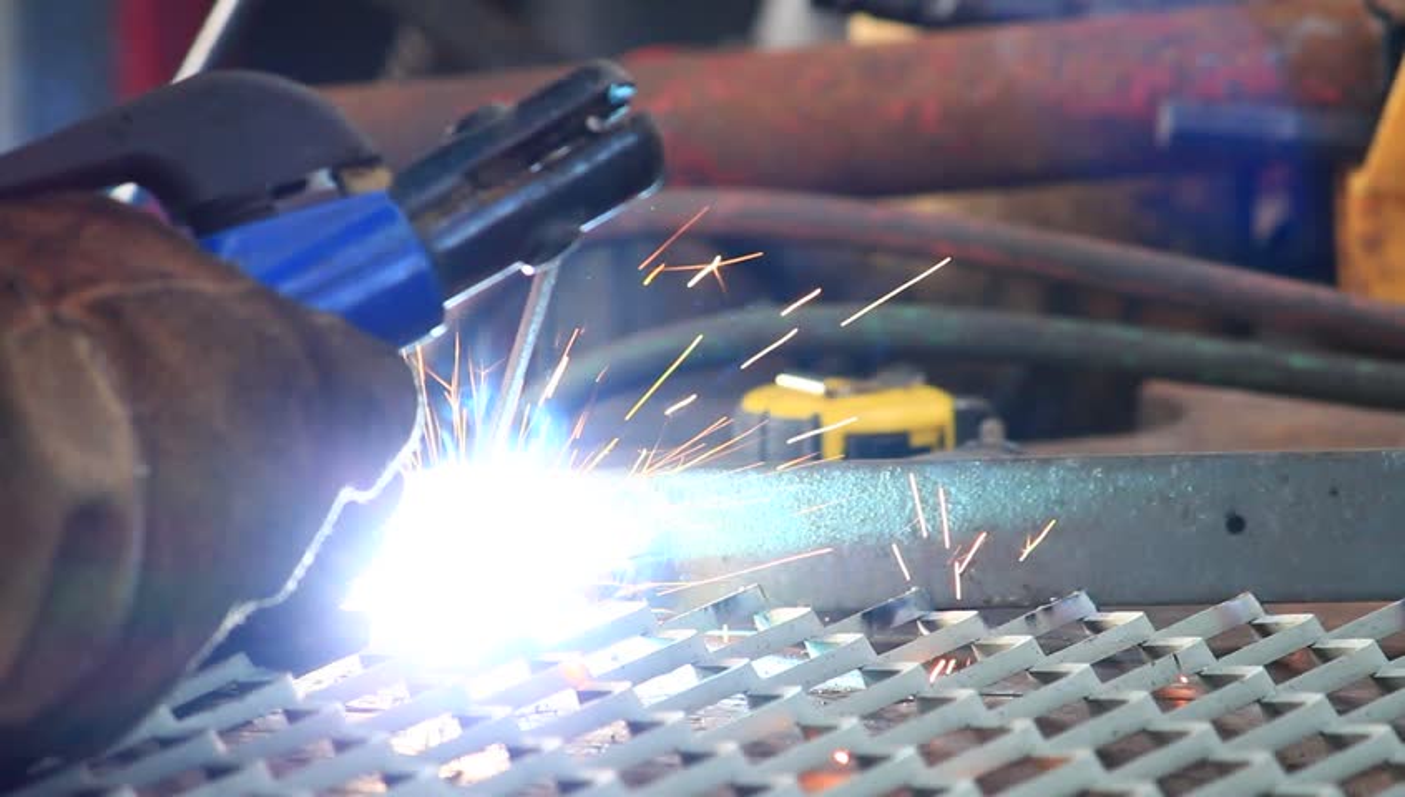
Tell me the width of the blue handle grip at 344,264 in the real world.
3.7 centimeters
